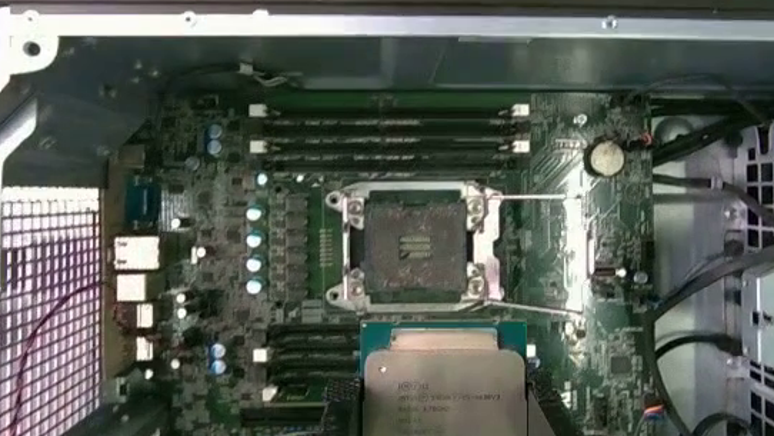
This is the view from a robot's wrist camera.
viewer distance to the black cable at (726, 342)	346 mm
